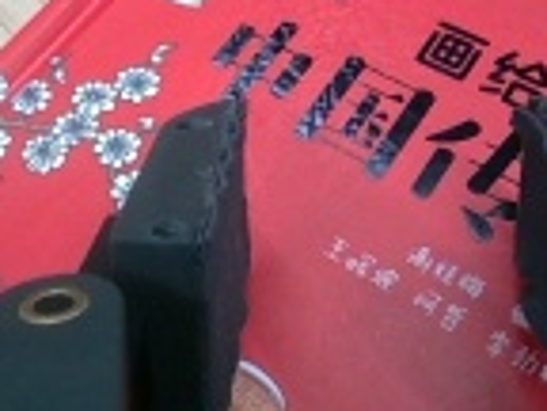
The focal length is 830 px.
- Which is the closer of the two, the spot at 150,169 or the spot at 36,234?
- The spot at 150,169
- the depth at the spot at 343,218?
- 116 mm
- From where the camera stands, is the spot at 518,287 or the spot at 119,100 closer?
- The spot at 518,287
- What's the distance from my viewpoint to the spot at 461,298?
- 109 mm
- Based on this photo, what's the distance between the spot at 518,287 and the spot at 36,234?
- 68 mm
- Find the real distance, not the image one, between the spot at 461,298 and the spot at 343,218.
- 19 mm
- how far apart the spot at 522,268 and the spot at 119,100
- 66 mm
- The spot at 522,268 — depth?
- 107 mm
